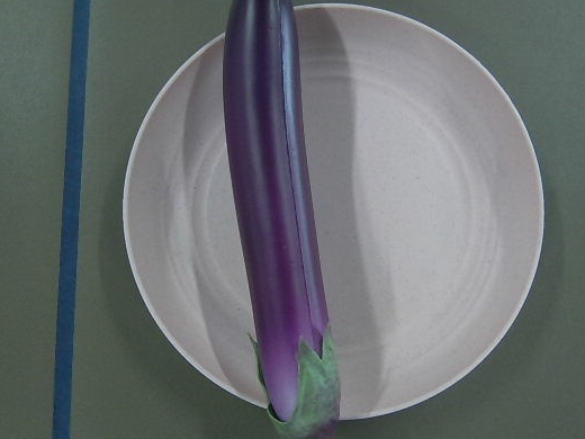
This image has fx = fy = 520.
Query: Of the spot at (266, 256) and the spot at (205, 187), which one is farther from the camera? Return JSON.
Result: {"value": "spot at (205, 187)"}
